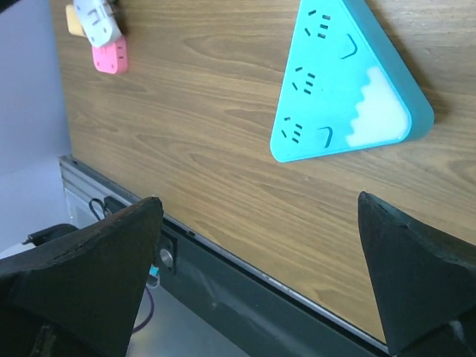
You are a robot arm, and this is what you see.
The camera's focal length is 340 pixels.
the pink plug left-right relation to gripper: Left.
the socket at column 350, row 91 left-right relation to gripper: Right.
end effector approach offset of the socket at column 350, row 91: 4 inches.
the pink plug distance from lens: 18 inches.
